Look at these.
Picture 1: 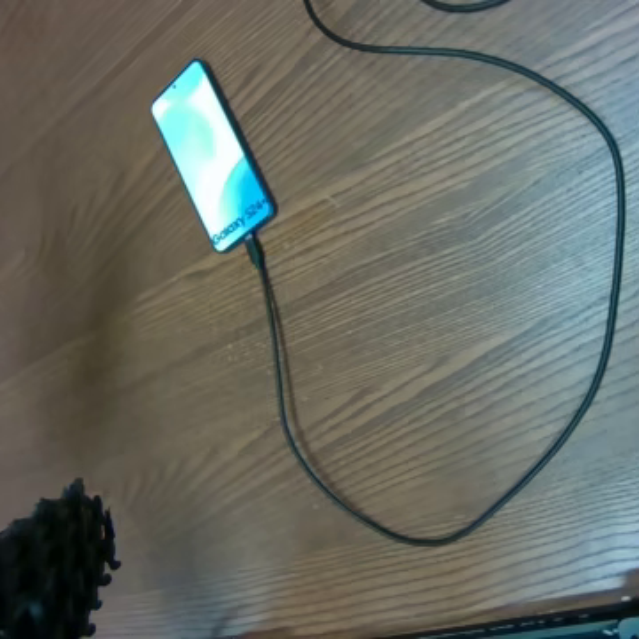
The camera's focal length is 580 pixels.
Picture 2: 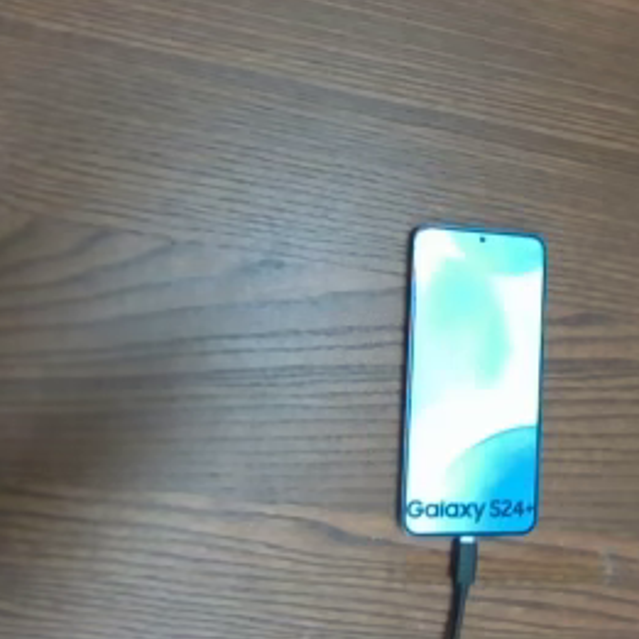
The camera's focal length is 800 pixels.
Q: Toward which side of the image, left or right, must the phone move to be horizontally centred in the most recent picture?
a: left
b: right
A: a
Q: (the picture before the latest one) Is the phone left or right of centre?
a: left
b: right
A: a
